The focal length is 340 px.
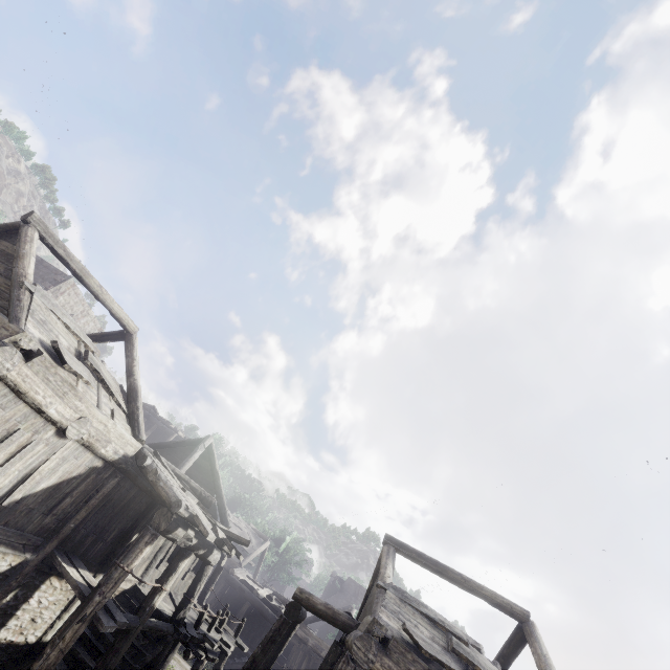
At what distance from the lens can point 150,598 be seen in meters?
9.45

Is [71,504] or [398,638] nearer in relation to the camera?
[398,638]

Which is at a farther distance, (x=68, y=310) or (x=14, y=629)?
(x=68, y=310)

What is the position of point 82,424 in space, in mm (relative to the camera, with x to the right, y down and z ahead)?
(-6232, 2206, 8258)

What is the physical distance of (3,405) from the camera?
6801mm

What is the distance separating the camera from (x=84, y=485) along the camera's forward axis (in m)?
8.93

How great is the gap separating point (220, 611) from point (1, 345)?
1337cm

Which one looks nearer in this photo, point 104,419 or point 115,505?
point 104,419

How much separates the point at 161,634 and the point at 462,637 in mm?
8873

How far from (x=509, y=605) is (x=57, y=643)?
12.6 metres

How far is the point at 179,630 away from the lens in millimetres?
10719

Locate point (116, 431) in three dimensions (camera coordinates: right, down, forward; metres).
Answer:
(-6.07, 2.69, 9.31)

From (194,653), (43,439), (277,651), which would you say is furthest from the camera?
(277,651)

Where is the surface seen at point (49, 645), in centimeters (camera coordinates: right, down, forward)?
(-606, 659, 711)

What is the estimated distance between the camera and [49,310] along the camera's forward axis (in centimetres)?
847

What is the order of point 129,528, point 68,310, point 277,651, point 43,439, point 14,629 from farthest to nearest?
point 68,310 > point 277,651 > point 129,528 > point 14,629 > point 43,439

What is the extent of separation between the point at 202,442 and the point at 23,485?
39.3 ft

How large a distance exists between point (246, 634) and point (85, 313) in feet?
88.2

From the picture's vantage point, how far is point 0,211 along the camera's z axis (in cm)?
7262

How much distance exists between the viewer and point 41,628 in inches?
355

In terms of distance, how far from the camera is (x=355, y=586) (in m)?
44.8

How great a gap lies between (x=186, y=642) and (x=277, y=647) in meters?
4.37

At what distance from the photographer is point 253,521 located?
38.2 metres
